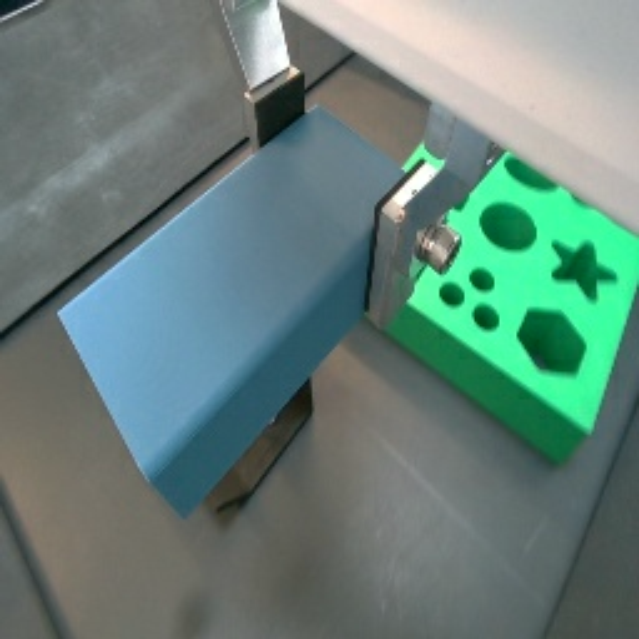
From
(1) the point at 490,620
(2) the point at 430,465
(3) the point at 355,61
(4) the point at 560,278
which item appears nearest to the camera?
(1) the point at 490,620

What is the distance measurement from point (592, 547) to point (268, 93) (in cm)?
31.8

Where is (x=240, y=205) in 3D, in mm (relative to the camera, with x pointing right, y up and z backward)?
(-23, 28, -127)

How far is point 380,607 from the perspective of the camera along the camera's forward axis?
0.921ft

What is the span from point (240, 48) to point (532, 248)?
12.98 inches

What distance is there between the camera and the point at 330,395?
0.361 meters

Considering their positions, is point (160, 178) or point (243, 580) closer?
point (243, 580)

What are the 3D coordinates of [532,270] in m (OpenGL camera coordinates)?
(0.201, 0.033, -0.352)

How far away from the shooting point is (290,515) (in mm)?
314

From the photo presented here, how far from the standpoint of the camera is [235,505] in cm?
31.9

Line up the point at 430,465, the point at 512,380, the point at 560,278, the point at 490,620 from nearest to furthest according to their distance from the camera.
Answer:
1. the point at 490,620
2. the point at 512,380
3. the point at 430,465
4. the point at 560,278

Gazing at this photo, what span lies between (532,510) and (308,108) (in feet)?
1.565

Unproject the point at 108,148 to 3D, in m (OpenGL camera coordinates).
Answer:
(-0.242, 0.153, -0.460)

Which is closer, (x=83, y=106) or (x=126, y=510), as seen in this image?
(x=126, y=510)

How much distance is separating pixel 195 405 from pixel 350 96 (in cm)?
56.3

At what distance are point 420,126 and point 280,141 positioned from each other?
0.458 meters

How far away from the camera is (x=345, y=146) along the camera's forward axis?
13.9 cm

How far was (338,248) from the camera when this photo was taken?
118mm

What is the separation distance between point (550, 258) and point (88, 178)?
49.5 centimetres

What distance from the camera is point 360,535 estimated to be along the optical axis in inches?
11.97

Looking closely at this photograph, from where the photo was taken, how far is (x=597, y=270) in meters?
0.354

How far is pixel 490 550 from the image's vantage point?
293mm
